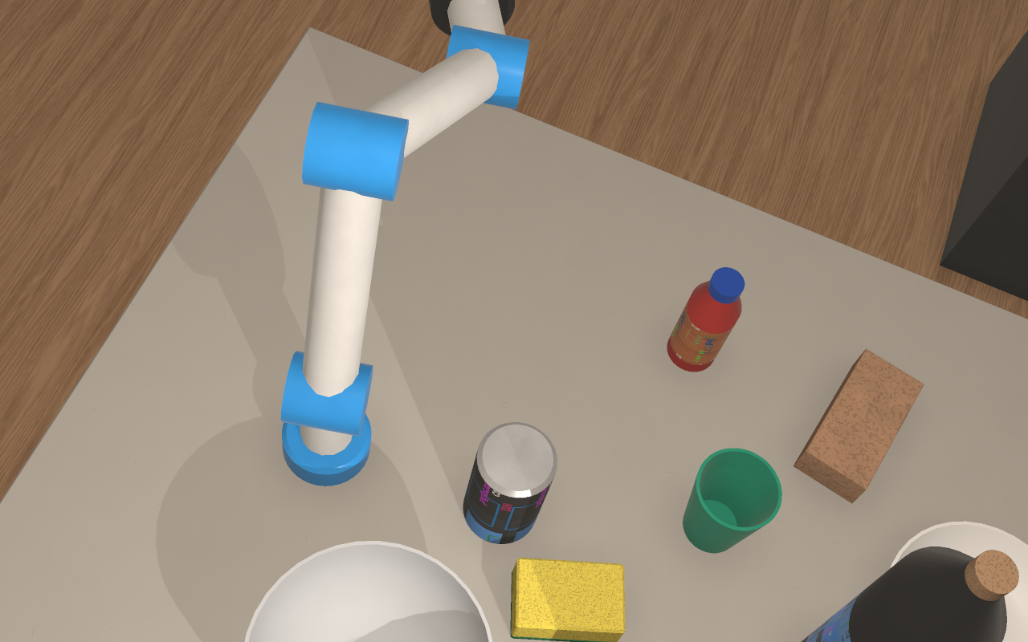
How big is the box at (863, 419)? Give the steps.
Physical size ~ 13.7 cm
Edge pixels: (824, 485), (895, 366)
Size in the image = sqrt((895 - 824)**2 + (485 - 366)**2) = 139 px
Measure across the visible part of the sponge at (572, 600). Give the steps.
Physical size ~ 9.5 cm
Edge pixels: (511, 597), (624, 604)
Size in the image = sqrt((624 - 511)**2 + (604 - 597)**2) = 113 px
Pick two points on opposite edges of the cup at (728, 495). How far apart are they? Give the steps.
Physical size ~ 9.6 cm
Edge pixels: (683, 525), (772, 467)
Size in the image = sqrt((772 - 683)**2 + (525 - 467)**2) = 106 px
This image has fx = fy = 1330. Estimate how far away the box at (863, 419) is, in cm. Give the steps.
Depth = focal length * physical size / size in the image = 1330 * 13.7 / 139 = 131.1 cm
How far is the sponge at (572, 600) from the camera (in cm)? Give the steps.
Depth = focal length * physical size / size in the image = 1330 * 9.5 / 113 = 111.8 cm
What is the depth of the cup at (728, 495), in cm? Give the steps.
Depth = focal length * physical size / size in the image = 1330 * 9.6 / 106 = 120.5 cm
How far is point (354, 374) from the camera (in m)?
1.057
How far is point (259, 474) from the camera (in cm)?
116.3
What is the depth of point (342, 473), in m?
1.146
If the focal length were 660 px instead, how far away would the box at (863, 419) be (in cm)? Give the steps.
Depth = focal length * physical size / size in the image = 660 * 13.7 / 139 = 65.1 cm
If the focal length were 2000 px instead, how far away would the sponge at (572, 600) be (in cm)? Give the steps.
Depth = focal length * physical size / size in the image = 2000 * 9.5 / 113 = 168.1 cm
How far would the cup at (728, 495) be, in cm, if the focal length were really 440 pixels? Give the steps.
Depth = focal length * physical size / size in the image = 440 * 9.6 / 106 = 39.8 cm
